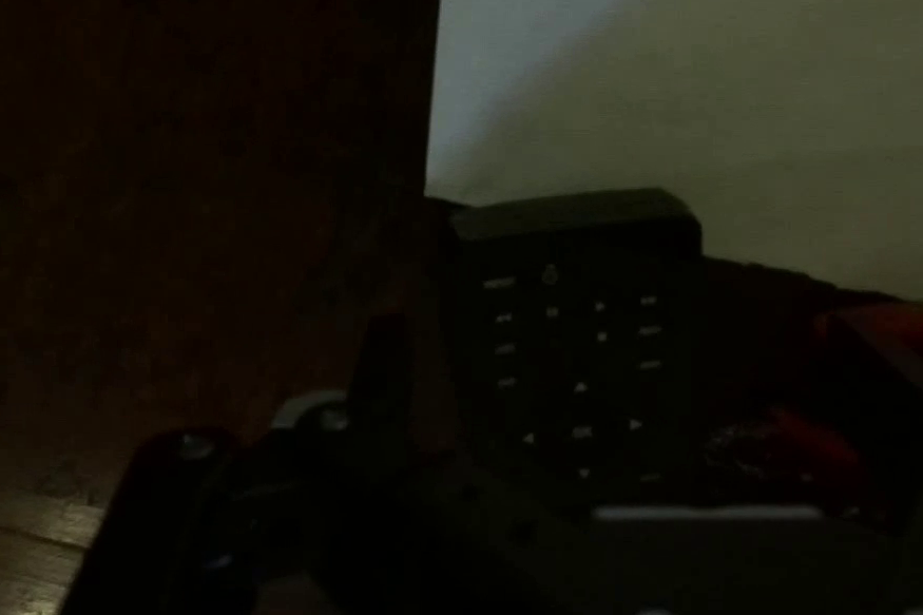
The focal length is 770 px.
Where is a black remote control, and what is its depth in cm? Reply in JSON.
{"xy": [572, 284], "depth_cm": 16.3}
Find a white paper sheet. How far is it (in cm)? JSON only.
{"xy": [821, 41], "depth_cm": 17.0}
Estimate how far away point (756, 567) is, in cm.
8.8
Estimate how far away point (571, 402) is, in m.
0.175
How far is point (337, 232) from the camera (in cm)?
18.2
